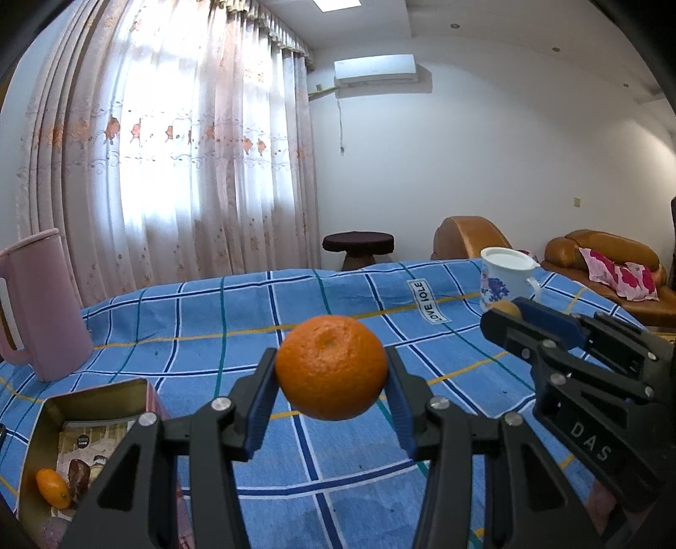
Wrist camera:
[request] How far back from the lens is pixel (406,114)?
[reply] The depth is 199.1 cm.
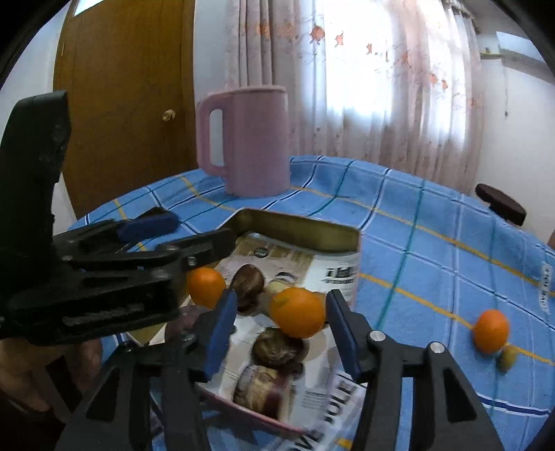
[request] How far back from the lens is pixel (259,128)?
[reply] The depth is 34.1 cm.
